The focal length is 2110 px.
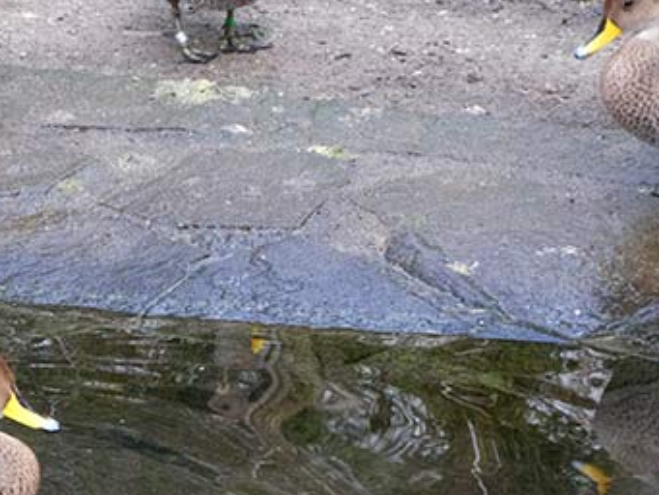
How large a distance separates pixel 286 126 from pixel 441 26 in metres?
1.32

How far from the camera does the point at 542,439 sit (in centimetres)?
565

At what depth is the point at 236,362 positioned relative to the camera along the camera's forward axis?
6.10 metres

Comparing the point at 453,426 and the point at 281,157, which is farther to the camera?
the point at 281,157

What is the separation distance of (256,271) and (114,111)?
4.52ft

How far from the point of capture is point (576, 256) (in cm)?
652

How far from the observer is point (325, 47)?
332 inches

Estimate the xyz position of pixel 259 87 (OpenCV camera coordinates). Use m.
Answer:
(-0.26, -0.60, 7.96)

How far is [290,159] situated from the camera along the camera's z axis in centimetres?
719

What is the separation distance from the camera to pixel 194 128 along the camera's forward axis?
7.48m

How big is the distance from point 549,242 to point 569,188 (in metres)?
0.43

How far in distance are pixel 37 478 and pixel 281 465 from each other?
0.62 metres

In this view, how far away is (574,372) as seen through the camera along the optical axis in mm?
6062

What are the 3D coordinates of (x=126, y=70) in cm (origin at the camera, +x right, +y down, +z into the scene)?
(-79, -69, 819)

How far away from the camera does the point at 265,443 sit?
18.2ft

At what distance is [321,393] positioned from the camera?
19.3 feet

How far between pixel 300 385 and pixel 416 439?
473mm

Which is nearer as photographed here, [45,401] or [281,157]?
[45,401]

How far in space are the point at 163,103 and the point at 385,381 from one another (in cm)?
212

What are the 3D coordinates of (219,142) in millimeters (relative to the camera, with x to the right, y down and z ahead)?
(-385, -368, 7375)

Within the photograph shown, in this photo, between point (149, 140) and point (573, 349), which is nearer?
point (573, 349)
